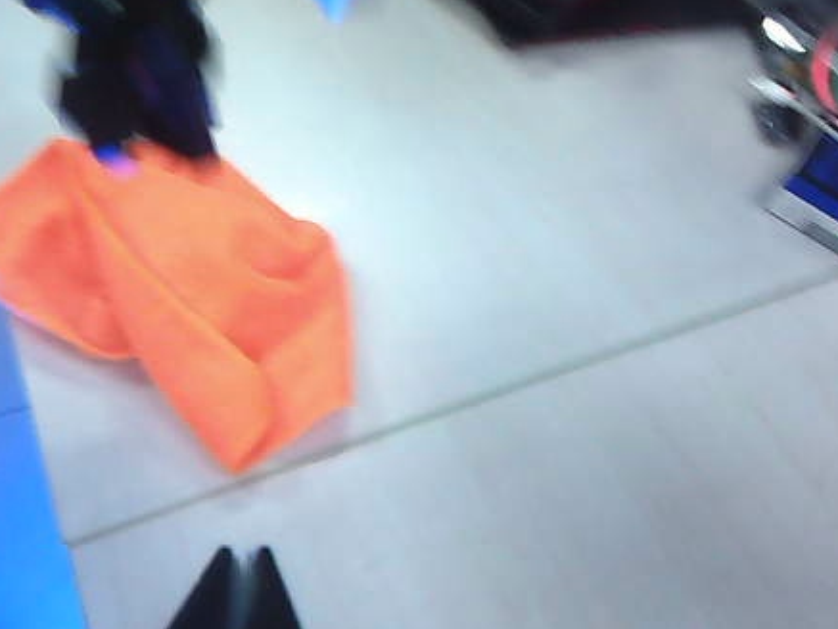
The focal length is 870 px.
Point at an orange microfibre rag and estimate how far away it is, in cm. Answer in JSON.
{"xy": [169, 265], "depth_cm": 44.2}
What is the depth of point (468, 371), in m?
0.471
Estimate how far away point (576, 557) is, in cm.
41.8
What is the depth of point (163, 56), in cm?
28.7
